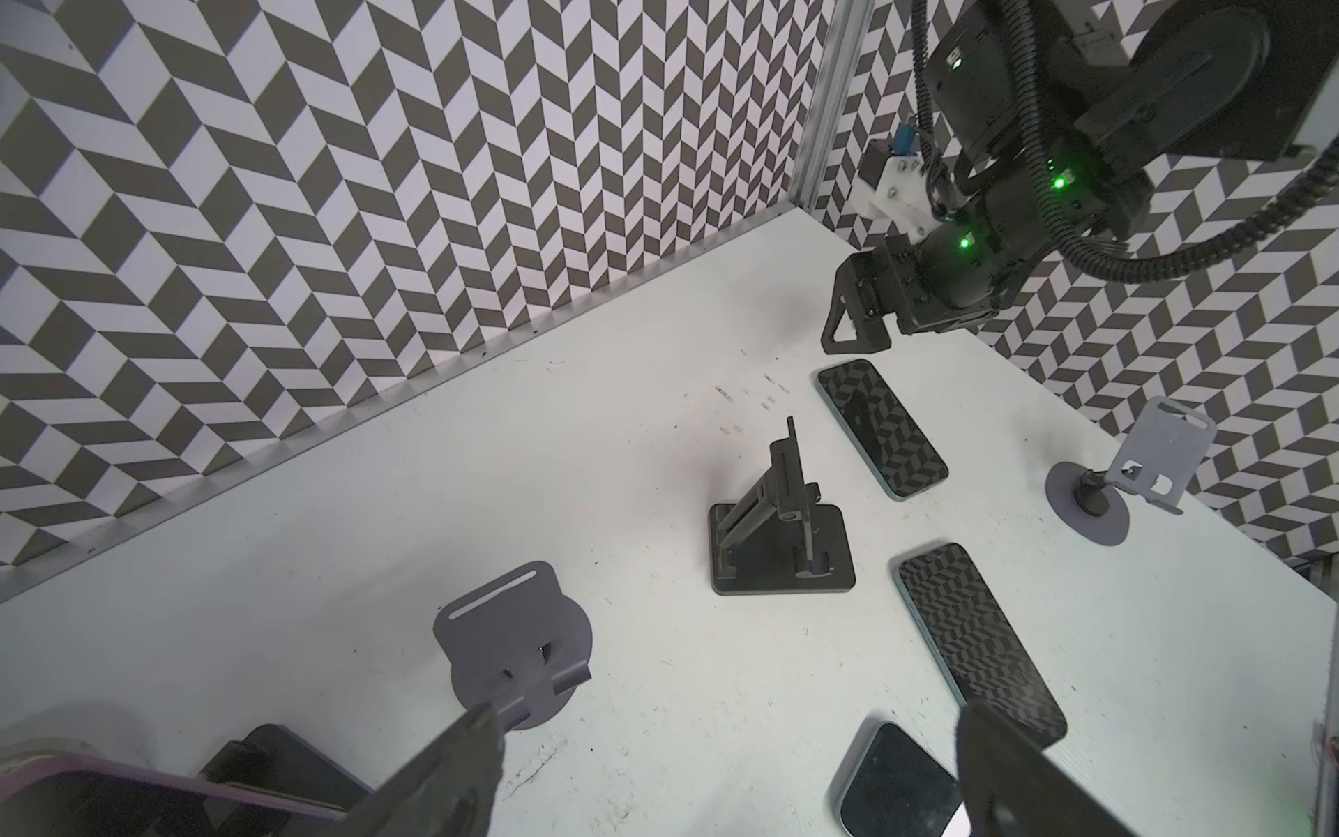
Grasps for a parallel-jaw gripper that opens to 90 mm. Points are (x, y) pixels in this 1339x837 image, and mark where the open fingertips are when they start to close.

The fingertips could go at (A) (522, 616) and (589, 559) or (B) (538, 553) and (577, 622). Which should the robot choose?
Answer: B

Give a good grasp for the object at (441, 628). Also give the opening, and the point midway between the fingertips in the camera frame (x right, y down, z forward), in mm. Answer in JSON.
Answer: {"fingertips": [[434, 672], [580, 585]], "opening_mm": 77, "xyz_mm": [-110, 84, 244]}

